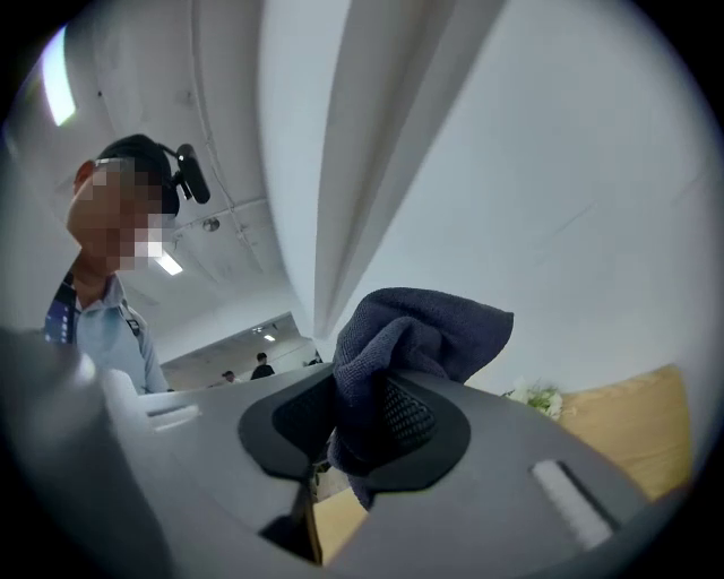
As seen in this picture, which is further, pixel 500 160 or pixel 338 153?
pixel 338 153

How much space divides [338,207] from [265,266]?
3287mm

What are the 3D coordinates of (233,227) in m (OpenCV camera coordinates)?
(-1.898, -0.853, 2.110)

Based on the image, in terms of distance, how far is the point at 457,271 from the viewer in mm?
377

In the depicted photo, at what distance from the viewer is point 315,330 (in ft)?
7.43

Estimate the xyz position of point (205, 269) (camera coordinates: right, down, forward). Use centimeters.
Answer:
(-282.2, -28.5, 243.6)

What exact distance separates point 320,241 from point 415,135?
0.49 metres

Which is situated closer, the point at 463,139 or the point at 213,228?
the point at 463,139

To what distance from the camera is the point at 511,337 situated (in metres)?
0.30

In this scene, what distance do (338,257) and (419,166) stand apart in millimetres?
591

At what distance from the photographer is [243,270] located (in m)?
3.05

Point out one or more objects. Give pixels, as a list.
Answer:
- bunched cloth (413, 340)

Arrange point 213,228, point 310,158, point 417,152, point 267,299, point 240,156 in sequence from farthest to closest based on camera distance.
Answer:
point 267,299
point 213,228
point 240,156
point 310,158
point 417,152

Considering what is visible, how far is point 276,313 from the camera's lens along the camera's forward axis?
3053 millimetres

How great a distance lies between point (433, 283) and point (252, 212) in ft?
8.41

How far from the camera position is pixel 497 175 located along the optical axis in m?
0.22

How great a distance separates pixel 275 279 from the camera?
3.34 metres

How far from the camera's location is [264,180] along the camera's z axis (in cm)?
159.0
